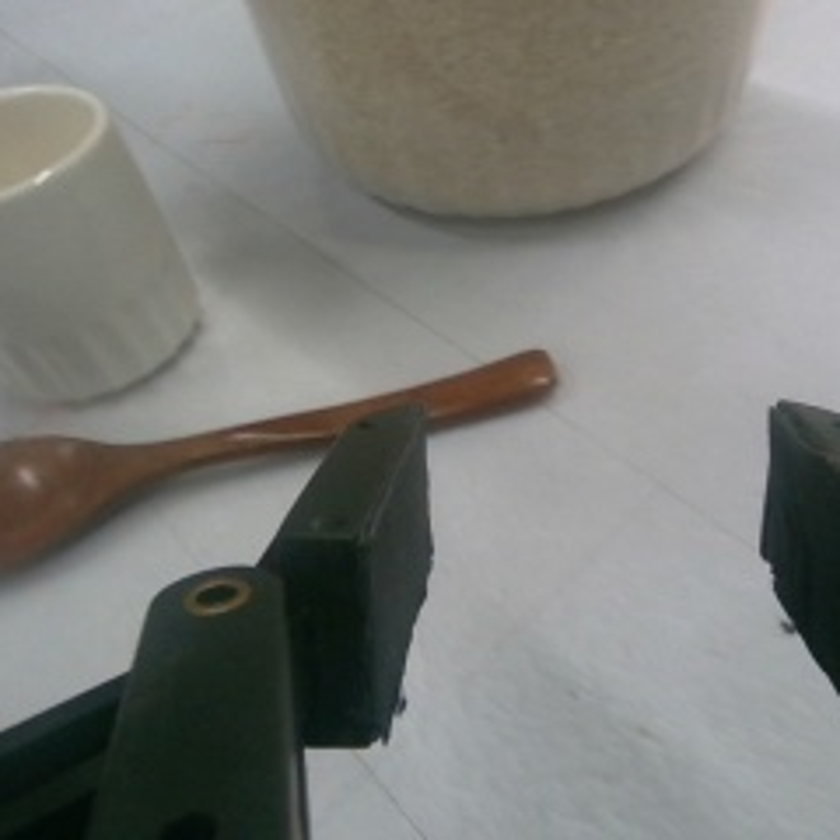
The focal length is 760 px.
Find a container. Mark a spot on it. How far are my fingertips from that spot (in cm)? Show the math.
Where the fingertips would meet: at (590, 463), depth ~ 11.2 cm
Container: at (488, 106), depth ~ 21.1 cm
Forward = object depth - fingertip depth = 21.1 - 11.2 = 9.9 cm
Right of the fingertips ~ -2.1 cm
Down from the fingertips ~ -9.3 cm
Total distance = sqrt(forward**2 + right**2 + down**2) = sqrt(9.9**2 + (-2.1)**2 + (-9.3)**2) = 13.7 cm
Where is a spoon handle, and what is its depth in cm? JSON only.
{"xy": [512, 379], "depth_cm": 21.0}
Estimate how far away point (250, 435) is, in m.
0.205
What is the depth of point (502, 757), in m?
0.152
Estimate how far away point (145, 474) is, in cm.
19.7
